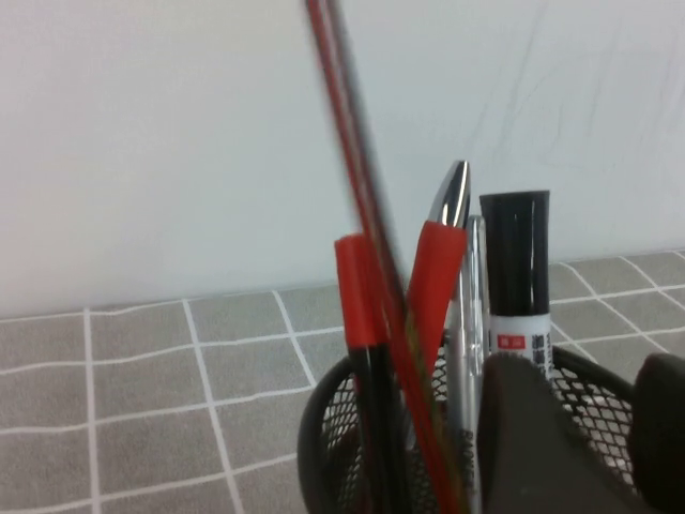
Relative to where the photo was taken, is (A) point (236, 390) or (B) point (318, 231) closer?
(A) point (236, 390)

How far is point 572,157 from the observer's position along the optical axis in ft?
1.301

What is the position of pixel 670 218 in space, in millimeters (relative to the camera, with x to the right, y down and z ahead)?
(233, -33, 456)

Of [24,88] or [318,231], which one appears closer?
[24,88]

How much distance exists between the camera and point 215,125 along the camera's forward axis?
0.319 m

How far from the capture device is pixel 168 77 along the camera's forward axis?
0.299 metres

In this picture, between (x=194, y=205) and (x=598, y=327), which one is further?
(x=598, y=327)

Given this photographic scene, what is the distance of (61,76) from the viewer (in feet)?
0.938

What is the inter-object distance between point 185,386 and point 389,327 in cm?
18.3

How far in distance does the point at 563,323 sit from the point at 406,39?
0.193 m

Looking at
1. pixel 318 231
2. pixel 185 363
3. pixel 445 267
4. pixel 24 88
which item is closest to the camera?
pixel 445 267

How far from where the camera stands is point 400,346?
15.7 cm

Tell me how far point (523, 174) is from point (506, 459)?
1.141 feet

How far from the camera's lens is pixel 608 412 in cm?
17.5

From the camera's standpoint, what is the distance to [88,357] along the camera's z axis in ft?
1.068

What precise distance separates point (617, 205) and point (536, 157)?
82 millimetres

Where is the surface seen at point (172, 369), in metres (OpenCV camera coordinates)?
(-0.081, 0.052, 0.323)

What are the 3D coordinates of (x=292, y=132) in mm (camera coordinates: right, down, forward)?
(-22, -69, 332)

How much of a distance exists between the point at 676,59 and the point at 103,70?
1.039ft

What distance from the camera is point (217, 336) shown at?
1.145 feet

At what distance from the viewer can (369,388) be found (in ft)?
0.507

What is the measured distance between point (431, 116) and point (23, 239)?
0.218m

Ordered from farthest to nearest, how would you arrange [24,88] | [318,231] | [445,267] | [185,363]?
[318,231] → [185,363] → [24,88] → [445,267]
